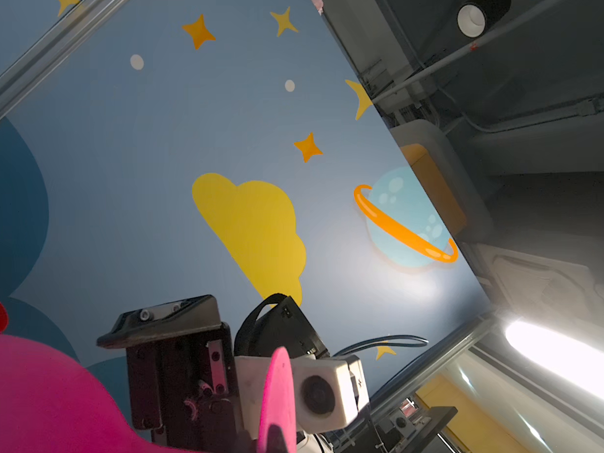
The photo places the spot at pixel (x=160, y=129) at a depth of 26 inches.
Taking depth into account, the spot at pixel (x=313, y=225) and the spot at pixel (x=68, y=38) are 23 inches apart.
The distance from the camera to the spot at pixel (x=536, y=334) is 29 inches.
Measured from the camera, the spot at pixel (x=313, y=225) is 30 inches away.
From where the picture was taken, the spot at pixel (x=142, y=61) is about 25 inches away.
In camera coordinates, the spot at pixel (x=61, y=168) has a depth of 24 inches.
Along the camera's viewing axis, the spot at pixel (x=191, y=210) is 27 inches out.
